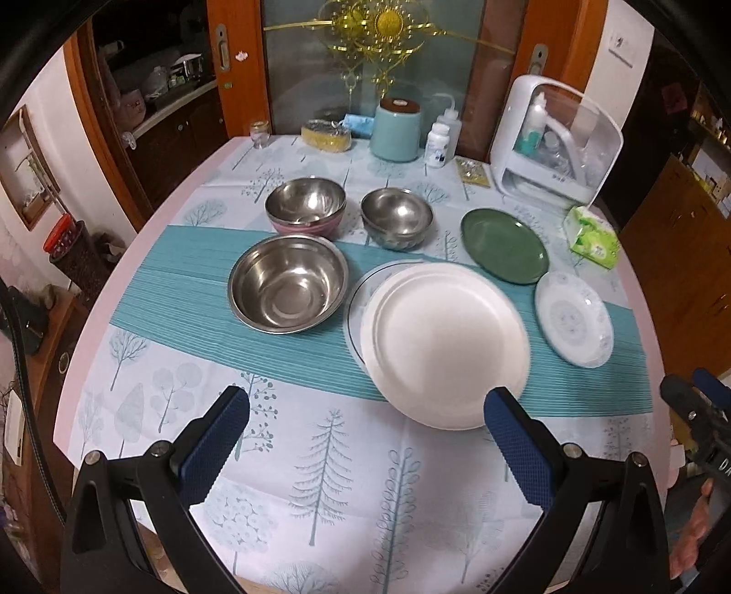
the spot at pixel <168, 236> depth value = 43.2 cm
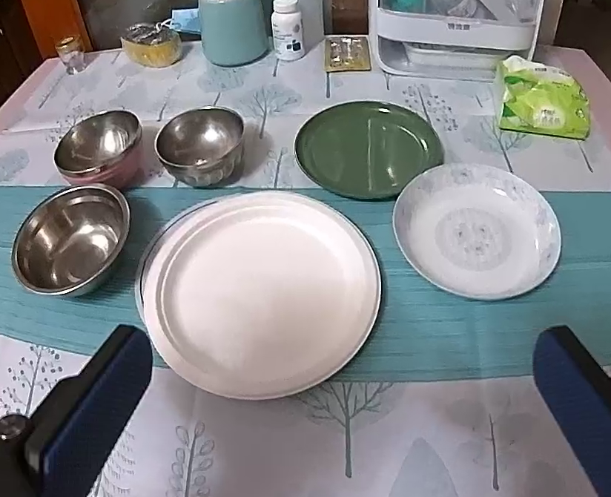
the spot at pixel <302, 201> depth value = 48.6 cm
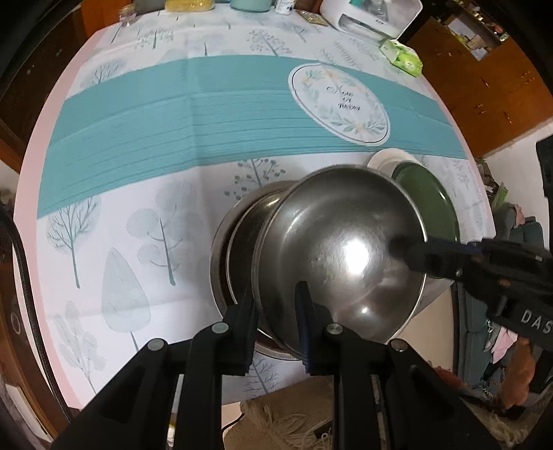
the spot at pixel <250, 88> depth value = 25.4 cm
